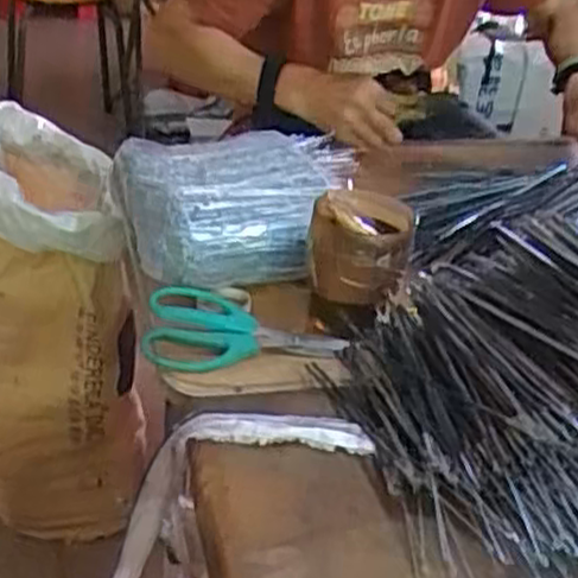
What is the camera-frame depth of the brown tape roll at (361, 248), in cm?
72.4
